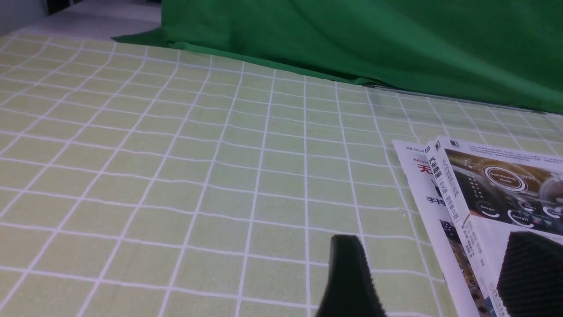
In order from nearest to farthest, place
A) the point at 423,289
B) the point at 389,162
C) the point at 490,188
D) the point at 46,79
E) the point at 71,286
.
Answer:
the point at 71,286
the point at 423,289
the point at 490,188
the point at 389,162
the point at 46,79

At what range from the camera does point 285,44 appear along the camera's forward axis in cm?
63.5

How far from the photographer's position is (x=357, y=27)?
1.958 ft

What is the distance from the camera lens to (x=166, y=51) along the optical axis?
2.122ft

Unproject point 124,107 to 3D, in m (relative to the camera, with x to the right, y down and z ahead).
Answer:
(-0.193, -0.069, 0.486)

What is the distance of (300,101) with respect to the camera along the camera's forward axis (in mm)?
568

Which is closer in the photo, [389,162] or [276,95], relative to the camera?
[389,162]

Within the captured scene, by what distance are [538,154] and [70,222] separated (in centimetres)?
47.0

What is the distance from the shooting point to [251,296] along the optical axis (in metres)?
0.287

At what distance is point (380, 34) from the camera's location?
23.51 inches

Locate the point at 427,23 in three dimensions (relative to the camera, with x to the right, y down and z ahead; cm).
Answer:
(21.4, -20.8, 59.5)

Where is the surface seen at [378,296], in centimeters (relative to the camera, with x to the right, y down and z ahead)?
(7.2, 10.0, 30.2)

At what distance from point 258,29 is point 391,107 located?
238 mm

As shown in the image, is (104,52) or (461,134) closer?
(461,134)

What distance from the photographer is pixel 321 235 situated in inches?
13.70

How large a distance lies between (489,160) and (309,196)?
0.192 m

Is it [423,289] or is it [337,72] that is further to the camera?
[337,72]

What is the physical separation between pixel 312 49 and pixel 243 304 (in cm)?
45.9

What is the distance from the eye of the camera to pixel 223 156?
0.429 meters

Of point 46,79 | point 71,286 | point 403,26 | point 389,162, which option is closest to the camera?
point 71,286

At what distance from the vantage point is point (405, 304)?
11.75 inches

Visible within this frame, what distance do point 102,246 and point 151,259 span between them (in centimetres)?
4.0

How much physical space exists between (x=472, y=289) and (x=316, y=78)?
41.7 centimetres
